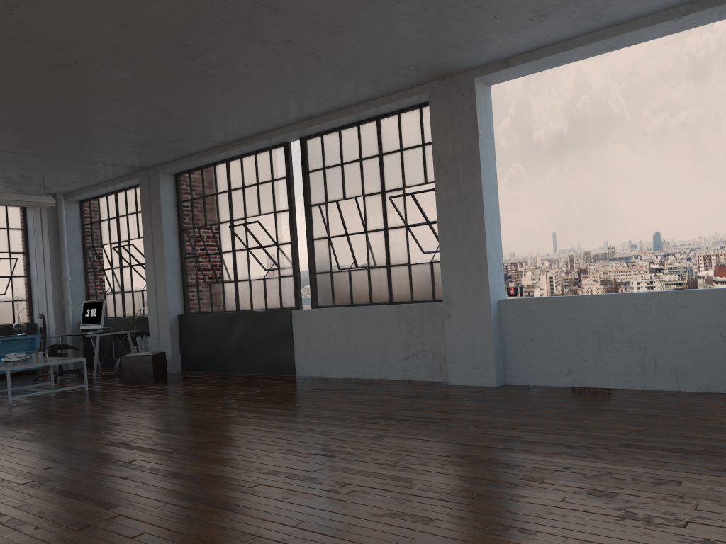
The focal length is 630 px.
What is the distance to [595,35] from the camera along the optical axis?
5.67m

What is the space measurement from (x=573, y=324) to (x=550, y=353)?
387mm

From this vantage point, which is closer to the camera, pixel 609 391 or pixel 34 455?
pixel 34 455

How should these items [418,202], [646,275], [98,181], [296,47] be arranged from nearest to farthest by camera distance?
[296,47] → [418,202] → [98,181] → [646,275]

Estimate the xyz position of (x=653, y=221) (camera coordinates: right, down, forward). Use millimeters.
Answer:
(13257, -3115, 28699)

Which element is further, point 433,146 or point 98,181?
point 98,181

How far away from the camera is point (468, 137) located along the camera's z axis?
6.50 metres

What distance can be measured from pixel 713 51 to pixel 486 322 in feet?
80.6

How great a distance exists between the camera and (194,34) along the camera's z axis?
5128 mm

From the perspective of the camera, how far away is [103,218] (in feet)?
37.9

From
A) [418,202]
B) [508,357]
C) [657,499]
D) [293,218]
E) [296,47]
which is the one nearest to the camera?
[657,499]

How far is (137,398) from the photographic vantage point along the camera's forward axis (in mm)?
7386

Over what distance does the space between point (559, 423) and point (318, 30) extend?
367 cm

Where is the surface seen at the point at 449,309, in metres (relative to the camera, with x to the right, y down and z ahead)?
(0.93, 0.22, 6.72)

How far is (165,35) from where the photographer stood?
16.8 feet

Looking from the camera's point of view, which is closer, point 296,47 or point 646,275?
point 296,47

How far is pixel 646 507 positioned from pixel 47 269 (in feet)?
37.1

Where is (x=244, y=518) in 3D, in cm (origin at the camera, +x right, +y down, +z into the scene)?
(-58, 113, 309)

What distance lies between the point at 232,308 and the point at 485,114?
4792 millimetres

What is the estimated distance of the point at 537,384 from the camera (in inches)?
249

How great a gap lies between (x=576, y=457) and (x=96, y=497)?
9.18ft

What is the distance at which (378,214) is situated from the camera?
7658 millimetres

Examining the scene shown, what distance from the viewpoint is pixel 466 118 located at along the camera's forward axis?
6507 millimetres
